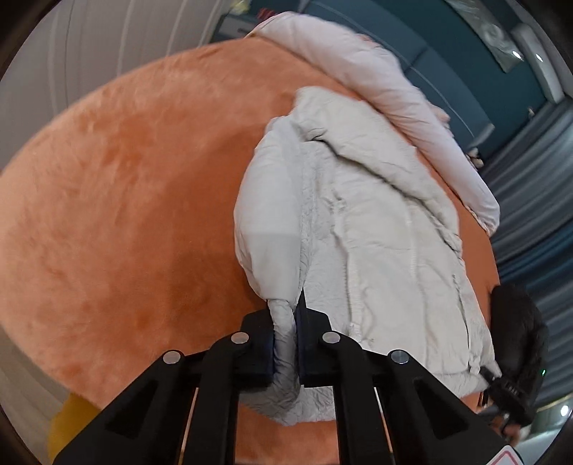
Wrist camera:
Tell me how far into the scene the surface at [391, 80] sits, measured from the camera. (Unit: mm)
Looks like 645 mm.
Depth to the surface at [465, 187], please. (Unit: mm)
That's 806 mm.
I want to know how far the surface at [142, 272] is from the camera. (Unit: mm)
Its depth is about 151 mm.
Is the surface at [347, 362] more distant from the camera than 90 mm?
Nope.
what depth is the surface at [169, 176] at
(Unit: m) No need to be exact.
The camera is 0.20 m from the surface at [169, 176].
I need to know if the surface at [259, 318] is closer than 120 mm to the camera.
Yep.
